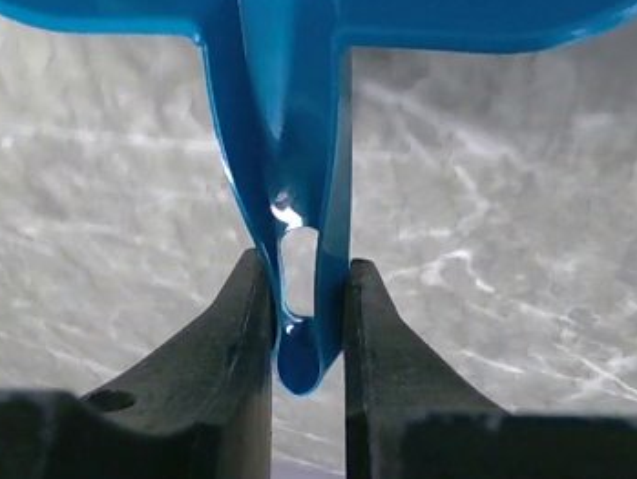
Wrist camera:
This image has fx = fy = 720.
Prompt: I'd like the distance from the camera to pixel (112, 346). I need it in cm. Reply in plain English.
Response: About 31.7 cm.

Prompt: Looking at this photo, what's the depth of pixel (156, 289) in cm? Reply in plain English.
Response: It's about 26.1 cm away.

Prompt: Pixel (428, 59) from pixel (112, 346), distance in cm? Reply in plain English.
Response: I get 22.1 cm.

